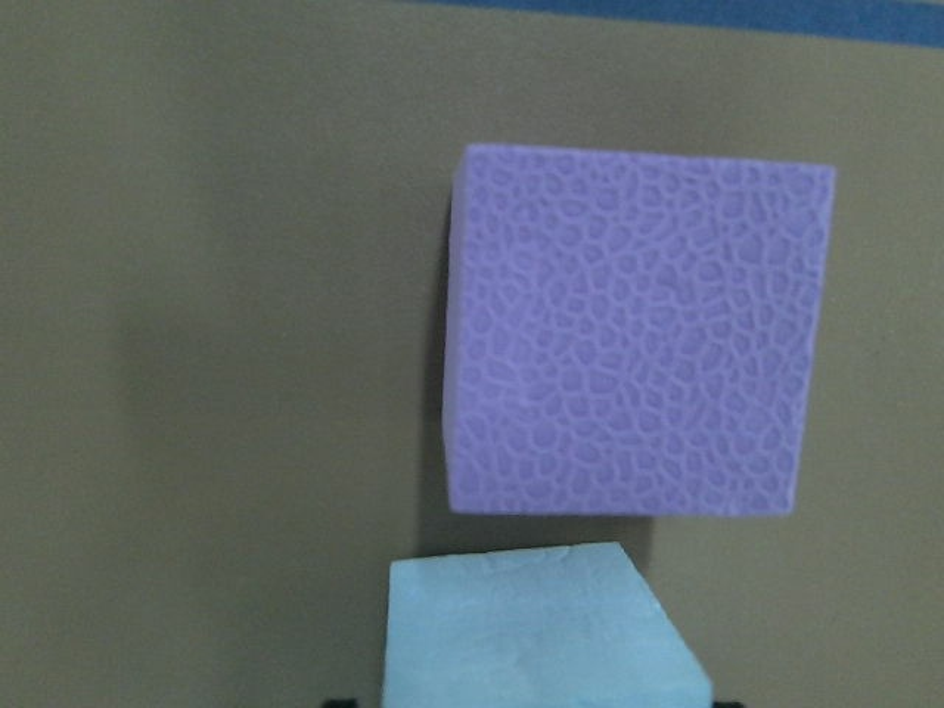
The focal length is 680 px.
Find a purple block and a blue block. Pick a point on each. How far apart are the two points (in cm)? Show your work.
Purple block: pixel (633, 339), depth ≈ 11.2 cm
Blue block: pixel (531, 626), depth ≈ 14.2 cm
Offset across the image ≈ 6.1 cm
Depth offset = 14.2 - 11.2 = 3.0 cm
Straight-line distance = sqrt(offset across the image^2 + depth offset^2) = sqrt(6.1^2 + 3.0^2) = 6.8 cm
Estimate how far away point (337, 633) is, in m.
0.183
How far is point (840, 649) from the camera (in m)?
0.196
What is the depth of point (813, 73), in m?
0.166
